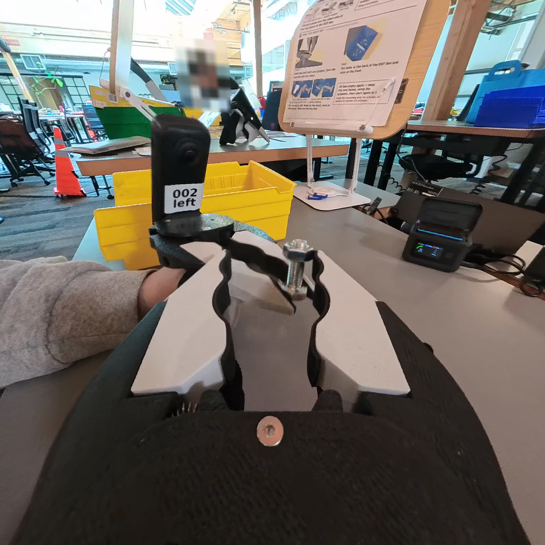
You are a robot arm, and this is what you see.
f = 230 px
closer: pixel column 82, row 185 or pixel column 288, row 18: pixel column 82, row 185
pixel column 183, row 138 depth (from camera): 18 centimeters
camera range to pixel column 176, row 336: 8 centimeters
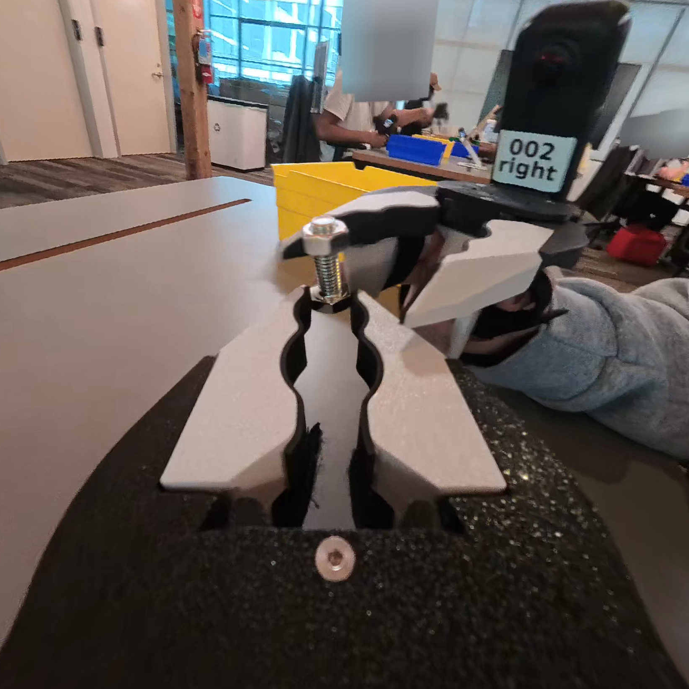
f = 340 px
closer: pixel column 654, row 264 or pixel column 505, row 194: pixel column 505, row 194
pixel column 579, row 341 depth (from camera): 23 centimeters
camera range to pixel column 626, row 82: 430 centimeters
